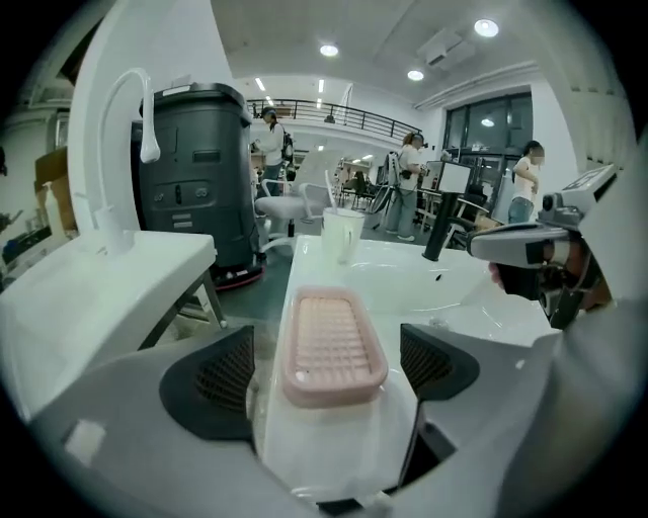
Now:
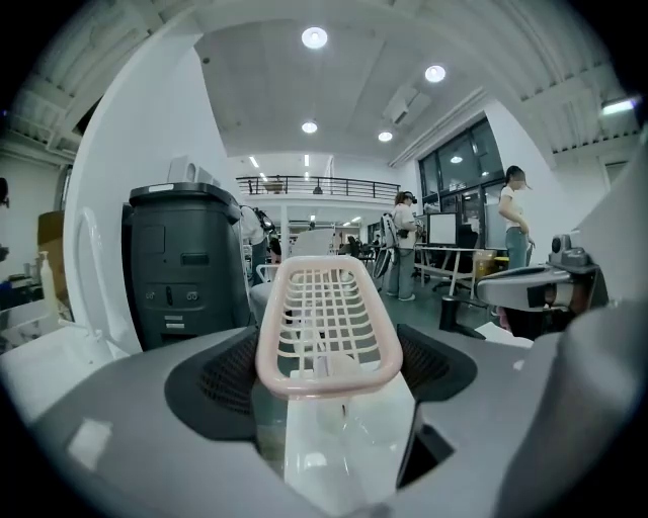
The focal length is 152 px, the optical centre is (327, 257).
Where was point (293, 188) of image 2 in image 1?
[302, 114]
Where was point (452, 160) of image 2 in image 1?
[482, 121]
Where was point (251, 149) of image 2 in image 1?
[259, 70]
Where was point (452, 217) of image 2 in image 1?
[466, 170]
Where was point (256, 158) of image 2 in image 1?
[263, 80]
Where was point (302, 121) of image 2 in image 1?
[321, 44]
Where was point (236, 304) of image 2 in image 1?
[243, 208]
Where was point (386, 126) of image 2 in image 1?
[418, 65]
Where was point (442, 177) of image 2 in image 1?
[468, 135]
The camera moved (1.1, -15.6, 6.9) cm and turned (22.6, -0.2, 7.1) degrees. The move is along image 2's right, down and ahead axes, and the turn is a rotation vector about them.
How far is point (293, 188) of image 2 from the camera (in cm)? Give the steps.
In image 1: (302, 114)
Lens distortion: too large to triangulate
Estimated depth ≈ 560.0 cm
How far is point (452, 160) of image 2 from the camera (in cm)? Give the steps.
In image 1: (482, 121)
Lens distortion: too large to triangulate
Estimated depth ≈ 371.0 cm
